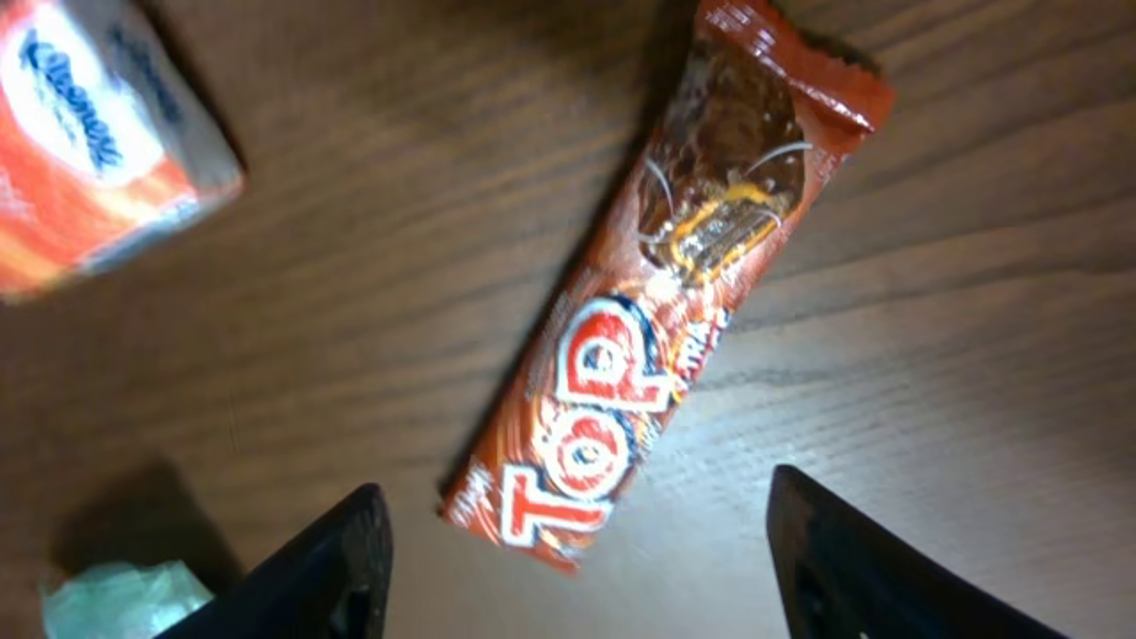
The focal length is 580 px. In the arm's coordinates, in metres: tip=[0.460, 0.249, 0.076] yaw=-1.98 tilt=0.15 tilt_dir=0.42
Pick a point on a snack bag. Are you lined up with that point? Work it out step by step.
Snack bag: pixel (774, 109)
Where the gripper would land: (590, 368)
Gap right in the image ≈ 0.041 m
Gap up in the image ≈ 0.067 m
Image right, in the arm's axes = (cos(yaw), sin(yaw)) = (cos(-1.98), sin(-1.98)) = (-0.398, -0.917)
Image up, in the arm's axes = (-sin(yaw), cos(yaw)) = (0.917, -0.398)
Move = gap right × image right + gap up × image up = 0.041 × (-0.398, -0.917) + 0.067 × (0.917, -0.398) = (0.045, -0.064) m
New position = tip + move = (0.460, 0.249) + (0.045, -0.064) = (0.505, 0.185) m
Length of the move = √(0.045² + (-0.064)²) = 0.078 m
Lined up (within 0.02 m)? 0.078 ≥ 0.02, so no
